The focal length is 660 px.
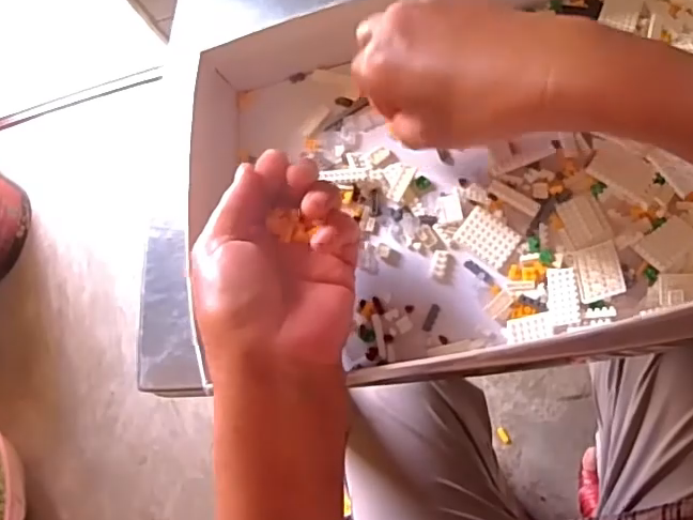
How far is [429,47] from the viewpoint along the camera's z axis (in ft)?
0.942

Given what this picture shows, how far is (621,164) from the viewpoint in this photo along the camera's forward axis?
1.154 ft

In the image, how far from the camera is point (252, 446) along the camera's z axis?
0.282m

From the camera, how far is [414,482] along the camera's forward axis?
51.9cm

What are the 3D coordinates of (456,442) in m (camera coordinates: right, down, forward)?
(0.093, 0.160, 0.555)

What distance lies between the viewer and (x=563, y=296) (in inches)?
13.40

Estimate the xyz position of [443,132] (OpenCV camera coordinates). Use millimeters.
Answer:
(46, -61, 309)

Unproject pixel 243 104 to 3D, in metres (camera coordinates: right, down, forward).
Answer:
(-0.075, -0.109, 0.457)

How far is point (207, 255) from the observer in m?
0.310

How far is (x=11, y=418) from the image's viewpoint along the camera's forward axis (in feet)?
4.301

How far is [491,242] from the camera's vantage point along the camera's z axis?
0.368m

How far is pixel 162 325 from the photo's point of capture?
1.400 feet
